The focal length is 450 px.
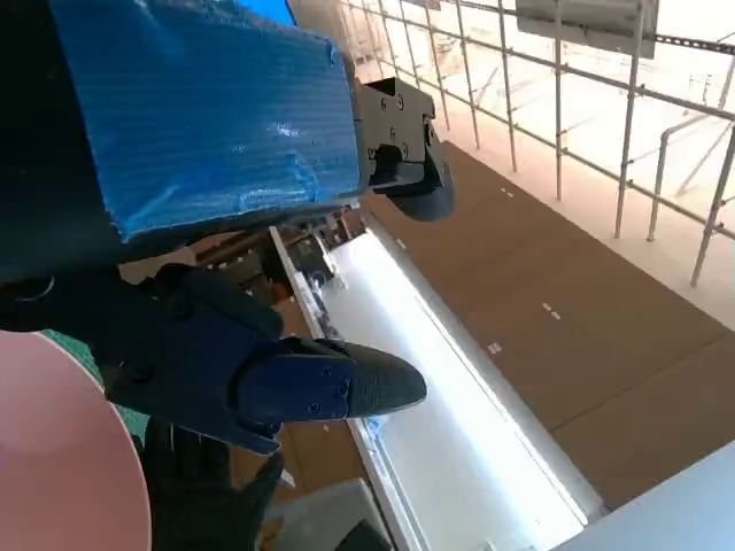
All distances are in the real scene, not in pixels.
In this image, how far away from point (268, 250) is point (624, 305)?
2.123 metres

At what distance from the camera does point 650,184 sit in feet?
9.155

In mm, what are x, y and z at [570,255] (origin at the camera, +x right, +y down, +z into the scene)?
(1107, -124, 2436)

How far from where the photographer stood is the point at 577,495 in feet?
5.384

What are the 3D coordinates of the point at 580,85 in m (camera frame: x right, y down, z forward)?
(1.454, -1.308, 3.030)

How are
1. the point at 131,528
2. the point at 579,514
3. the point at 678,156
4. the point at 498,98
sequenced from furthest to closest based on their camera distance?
1. the point at 498,98
2. the point at 678,156
3. the point at 579,514
4. the point at 131,528

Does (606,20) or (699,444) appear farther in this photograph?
(606,20)

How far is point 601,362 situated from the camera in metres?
1.951

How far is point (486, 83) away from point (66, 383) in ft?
13.342

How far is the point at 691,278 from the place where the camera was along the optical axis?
2460 mm

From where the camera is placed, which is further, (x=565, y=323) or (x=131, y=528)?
(x=565, y=323)

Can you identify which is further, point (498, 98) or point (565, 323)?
point (498, 98)

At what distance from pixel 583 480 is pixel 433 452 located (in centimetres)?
62.3

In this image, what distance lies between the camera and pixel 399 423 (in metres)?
2.167

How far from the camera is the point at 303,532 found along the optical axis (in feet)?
4.476

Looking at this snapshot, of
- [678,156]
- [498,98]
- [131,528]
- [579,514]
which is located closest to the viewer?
[131,528]

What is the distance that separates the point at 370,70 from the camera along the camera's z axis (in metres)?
5.184

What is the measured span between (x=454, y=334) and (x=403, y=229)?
93.1 centimetres

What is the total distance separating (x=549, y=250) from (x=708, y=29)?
4.298 feet

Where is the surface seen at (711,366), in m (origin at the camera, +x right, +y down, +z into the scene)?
(1.390, 0.357, 1.794)

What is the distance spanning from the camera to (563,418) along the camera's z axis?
1.837m

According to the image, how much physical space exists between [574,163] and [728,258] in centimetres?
118.8

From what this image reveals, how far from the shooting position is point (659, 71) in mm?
2522
